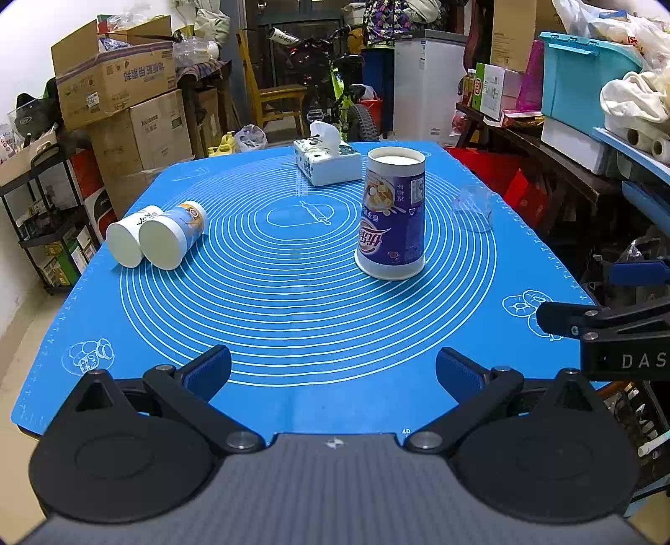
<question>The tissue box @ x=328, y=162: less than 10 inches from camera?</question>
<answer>no</answer>
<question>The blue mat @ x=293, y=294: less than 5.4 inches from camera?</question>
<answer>no</answer>
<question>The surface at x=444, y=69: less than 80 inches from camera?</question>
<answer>yes</answer>
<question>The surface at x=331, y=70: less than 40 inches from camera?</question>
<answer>no</answer>
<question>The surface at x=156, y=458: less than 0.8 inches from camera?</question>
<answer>no</answer>
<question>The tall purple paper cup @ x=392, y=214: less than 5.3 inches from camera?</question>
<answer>no</answer>
